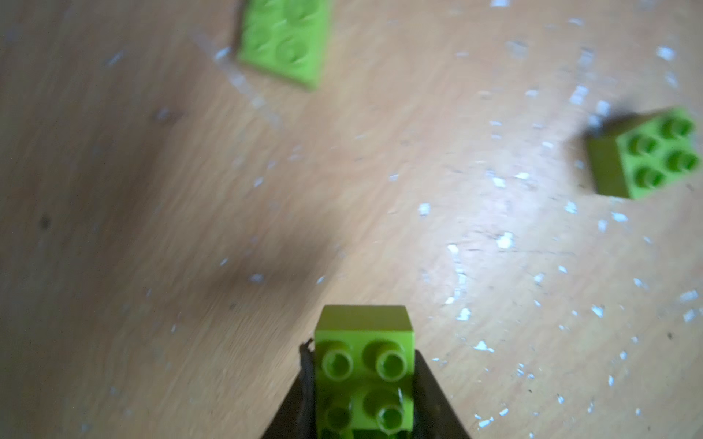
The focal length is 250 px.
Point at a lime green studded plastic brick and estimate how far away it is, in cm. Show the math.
Pixel: (364, 337)
Opposite edges: (315, 372), (413, 372)
Apparent span = 413 - 315 = 98 px
Actual span ≈ 3.0 cm
Depth = focal length × actual span / apparent span = 250 × 3.0 / 98 = 7.7 cm
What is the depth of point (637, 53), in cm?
12.9
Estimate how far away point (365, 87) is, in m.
0.129
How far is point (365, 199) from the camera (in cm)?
14.2
